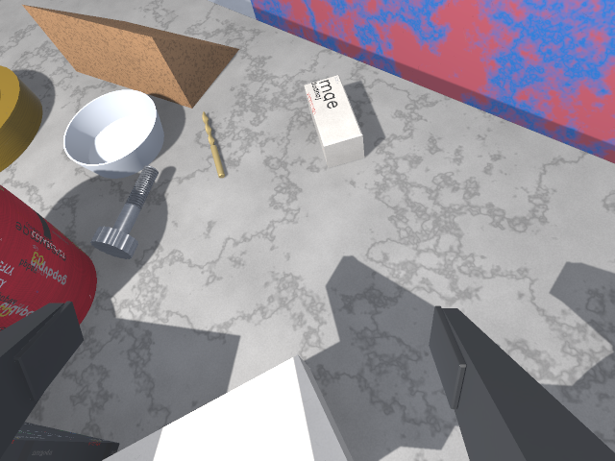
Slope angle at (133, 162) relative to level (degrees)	77
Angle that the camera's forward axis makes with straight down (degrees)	30
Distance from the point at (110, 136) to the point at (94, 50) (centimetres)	6.4
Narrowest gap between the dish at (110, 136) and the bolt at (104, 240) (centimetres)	1.1
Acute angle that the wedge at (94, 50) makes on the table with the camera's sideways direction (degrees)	28
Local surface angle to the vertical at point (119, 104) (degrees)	13
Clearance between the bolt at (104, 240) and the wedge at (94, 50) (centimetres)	6.4
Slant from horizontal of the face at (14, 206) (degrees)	88
